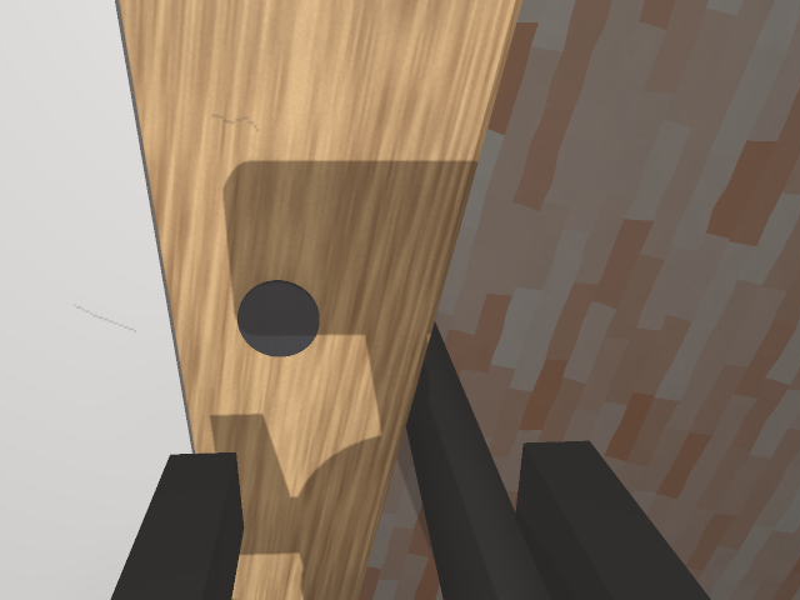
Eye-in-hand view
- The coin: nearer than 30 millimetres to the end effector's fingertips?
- No.
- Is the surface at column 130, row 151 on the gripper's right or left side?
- The lateral correction needed for the surface at column 130, row 151 is to the left.
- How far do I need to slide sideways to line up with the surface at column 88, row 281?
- The lateral offset of the surface at column 88, row 281 from the gripper fingertips is 68 millimetres to the left.
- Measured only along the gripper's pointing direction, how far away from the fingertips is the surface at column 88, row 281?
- In the pointing direction, the distance still to close between the jaws and the surface at column 88, row 281 is 26 millimetres.
